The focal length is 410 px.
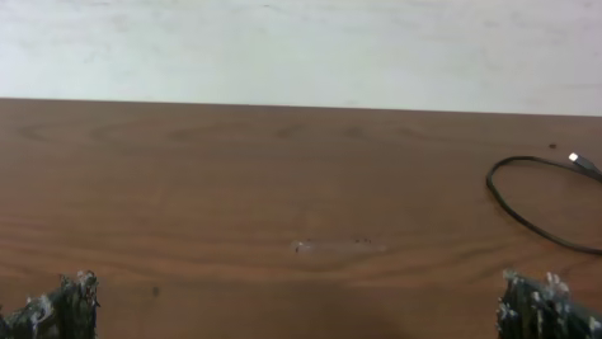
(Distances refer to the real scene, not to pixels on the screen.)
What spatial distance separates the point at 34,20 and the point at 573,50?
745 mm

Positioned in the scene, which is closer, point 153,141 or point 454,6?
point 153,141

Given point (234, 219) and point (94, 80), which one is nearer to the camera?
point (234, 219)

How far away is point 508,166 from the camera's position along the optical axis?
0.490m

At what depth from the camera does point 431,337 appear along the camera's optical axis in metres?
0.285

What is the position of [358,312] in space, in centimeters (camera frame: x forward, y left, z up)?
(29.9, -4.1, -10.3)

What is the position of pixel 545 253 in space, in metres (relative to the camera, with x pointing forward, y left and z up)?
(0.365, -0.213, -0.073)

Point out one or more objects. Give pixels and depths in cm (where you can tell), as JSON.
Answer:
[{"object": "back cable", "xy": [490, 180]}, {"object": "white wall", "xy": [263, 18], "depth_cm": 55.1}]

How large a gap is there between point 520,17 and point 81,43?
0.599 m

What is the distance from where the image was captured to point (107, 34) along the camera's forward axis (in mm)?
554

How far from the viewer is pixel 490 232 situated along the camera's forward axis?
0.384 metres

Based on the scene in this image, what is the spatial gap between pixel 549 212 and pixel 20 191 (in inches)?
20.76

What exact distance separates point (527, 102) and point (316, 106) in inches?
12.41

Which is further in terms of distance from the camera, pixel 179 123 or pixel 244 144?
pixel 179 123

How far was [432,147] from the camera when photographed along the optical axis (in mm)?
521

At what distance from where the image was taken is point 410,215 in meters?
0.402

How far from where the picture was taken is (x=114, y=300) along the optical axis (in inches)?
11.60

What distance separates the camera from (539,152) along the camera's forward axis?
526mm
